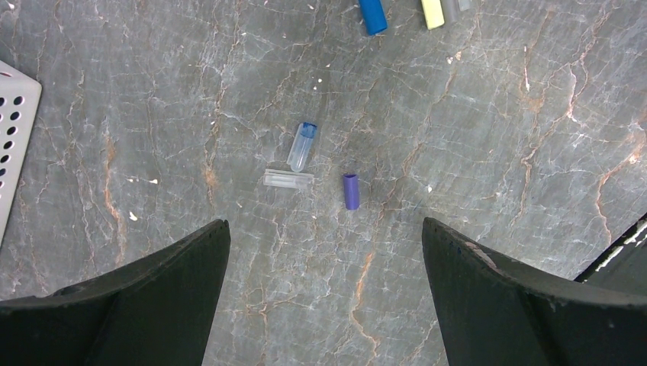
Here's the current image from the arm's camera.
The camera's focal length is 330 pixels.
[request] Should the jaws be shifted right to match up with the blue cap at (374,27)?
[reply] Yep
[request] Tell me whether the purple cap at (351,184) is left or right of the end effector.
[reply] Right
[request] Along the gripper's forward direction, how far do the fingertips have left to the purple cap at (351,184) in meters?
[reply] ~0.100 meters
[request] How far forward is the blue cap at (374,27), measured from the fingertips along where the gripper points in meters?
[reply] ~0.165 meters
